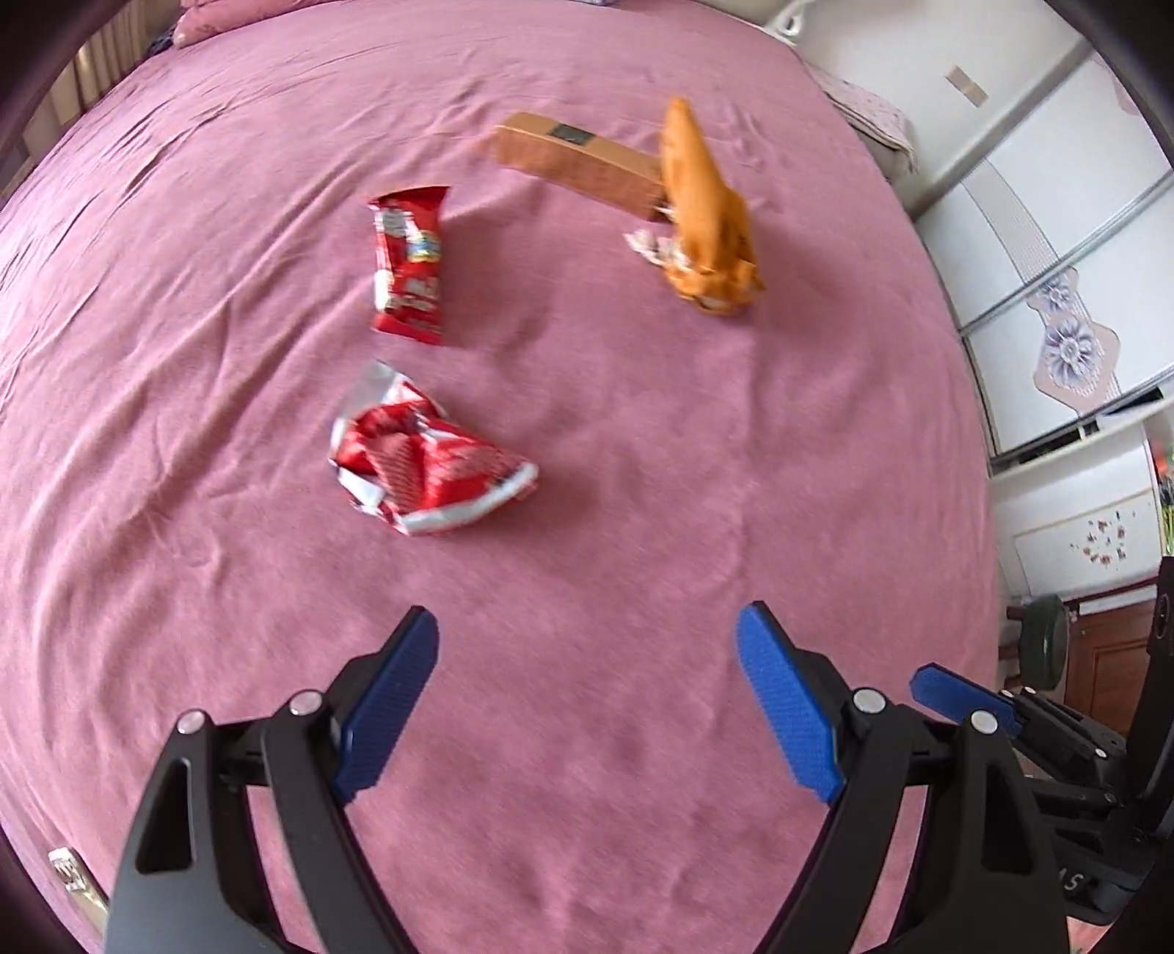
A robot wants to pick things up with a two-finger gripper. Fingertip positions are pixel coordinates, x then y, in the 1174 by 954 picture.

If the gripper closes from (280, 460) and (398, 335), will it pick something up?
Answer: No

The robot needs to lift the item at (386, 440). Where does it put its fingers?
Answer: [[353, 532], [464, 400]]

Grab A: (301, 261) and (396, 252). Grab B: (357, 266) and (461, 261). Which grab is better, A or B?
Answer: B

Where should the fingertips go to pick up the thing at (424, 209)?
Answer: [[361, 268], [457, 262]]

